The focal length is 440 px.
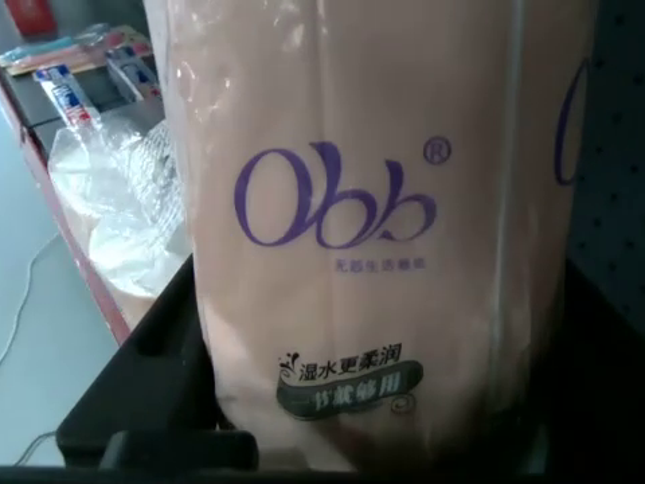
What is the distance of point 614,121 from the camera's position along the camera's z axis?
11.57 inches

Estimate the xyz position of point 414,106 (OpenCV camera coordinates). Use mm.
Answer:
(13, -20, 64)

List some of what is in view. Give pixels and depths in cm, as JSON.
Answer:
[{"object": "pack", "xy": [364, 242], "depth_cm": 7.1}]

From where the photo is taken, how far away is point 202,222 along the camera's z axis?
72 millimetres

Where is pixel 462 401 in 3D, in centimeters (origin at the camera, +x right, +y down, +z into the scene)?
(2.5, 2.9, 7.9)

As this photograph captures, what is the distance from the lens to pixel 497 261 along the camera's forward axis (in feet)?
0.248

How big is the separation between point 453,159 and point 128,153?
281 mm

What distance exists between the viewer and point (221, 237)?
0.073 meters

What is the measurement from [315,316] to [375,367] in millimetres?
15

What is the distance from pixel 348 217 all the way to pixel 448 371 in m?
0.034

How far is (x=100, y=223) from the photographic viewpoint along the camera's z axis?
0.869 ft

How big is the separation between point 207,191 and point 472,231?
0.142 feet

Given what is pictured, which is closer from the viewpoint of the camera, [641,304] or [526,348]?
[526,348]

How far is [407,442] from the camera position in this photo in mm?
80

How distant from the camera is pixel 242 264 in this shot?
7.4 centimetres

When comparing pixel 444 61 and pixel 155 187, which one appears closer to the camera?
pixel 444 61

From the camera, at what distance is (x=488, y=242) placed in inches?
2.91

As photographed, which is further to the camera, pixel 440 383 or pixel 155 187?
pixel 155 187
